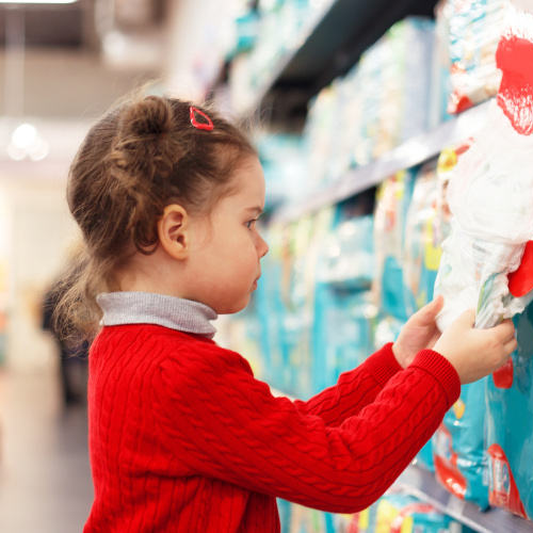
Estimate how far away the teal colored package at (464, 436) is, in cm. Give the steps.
Edges: (479, 379), (482, 510)
Actual span ≈ 17.3 cm
Span in the image = √((482 - 479)² + (510 - 379)²) = 131 px
Focal length ≈ 820 px
Depth = focal length · actual span / span in the image = 820 · 17.3 / 131 = 108.3 cm
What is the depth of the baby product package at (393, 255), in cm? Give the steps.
Edges: (398, 171), (399, 320)
Actual span ≈ 25.7 cm
Span in the image = √((399 - 398)² + (320 - 171)²) = 149 px
Depth = focal length · actual span / span in the image = 820 · 25.7 / 149 = 141.4 cm
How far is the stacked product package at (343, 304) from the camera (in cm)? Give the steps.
Edges: (343, 219), (333, 384)
Actual span ≈ 35.9 cm
Span in the image = √((343 - 333)² + (384 - 219)²) = 165 px
Depth = focal length · actual span / span in the image = 820 · 35.9 / 165 = 178.4 cm
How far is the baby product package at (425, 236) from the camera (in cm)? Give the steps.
Edges: (425, 164), (420, 307)
Actual span ≈ 21.8 cm
Span in the image = √((425 - 420)² + (307 - 164)²) = 143 px
Depth = focal length · actual span / span in the image = 820 · 21.8 / 143 = 125.0 cm
